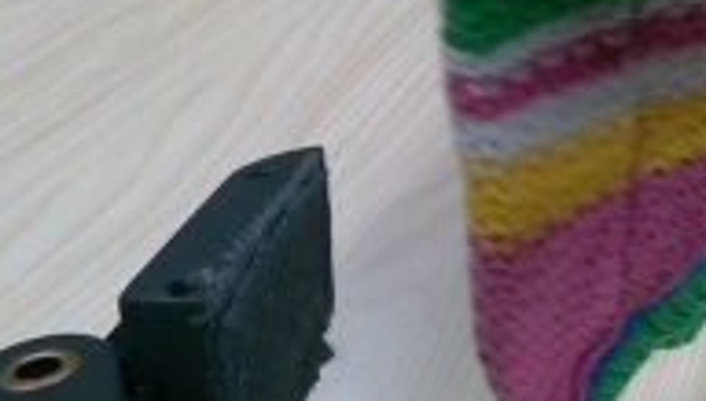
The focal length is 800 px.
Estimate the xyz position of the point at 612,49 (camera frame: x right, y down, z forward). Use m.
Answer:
(0.035, -0.021, 0.104)

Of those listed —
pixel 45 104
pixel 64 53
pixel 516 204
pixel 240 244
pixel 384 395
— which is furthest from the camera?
pixel 64 53

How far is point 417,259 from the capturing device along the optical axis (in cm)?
30.1

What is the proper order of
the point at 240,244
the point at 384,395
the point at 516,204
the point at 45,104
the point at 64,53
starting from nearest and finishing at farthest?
the point at 240,244, the point at 516,204, the point at 384,395, the point at 45,104, the point at 64,53

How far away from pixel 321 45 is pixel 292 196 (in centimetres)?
31.6

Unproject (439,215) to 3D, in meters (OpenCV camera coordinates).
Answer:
(0.035, 0.006, 0.317)

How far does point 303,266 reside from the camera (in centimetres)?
9.4

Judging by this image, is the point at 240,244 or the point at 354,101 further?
the point at 354,101

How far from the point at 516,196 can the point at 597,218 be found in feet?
0.07

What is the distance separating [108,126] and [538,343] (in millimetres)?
262

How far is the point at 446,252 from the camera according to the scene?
303 millimetres

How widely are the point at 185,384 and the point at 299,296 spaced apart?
0.072 feet

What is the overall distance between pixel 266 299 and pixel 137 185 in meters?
0.25

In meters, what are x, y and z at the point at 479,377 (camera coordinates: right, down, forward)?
(0.042, 0.058, 0.264)

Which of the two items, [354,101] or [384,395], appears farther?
[354,101]

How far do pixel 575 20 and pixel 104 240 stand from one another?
0.24 metres

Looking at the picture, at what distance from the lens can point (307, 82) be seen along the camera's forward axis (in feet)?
1.24

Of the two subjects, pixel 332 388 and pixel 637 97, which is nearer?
pixel 637 97

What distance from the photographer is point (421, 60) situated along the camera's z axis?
0.39m

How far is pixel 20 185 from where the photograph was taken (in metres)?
0.33

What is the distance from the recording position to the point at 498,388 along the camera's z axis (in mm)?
133

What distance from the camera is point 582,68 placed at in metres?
0.10

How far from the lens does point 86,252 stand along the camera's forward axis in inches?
11.91
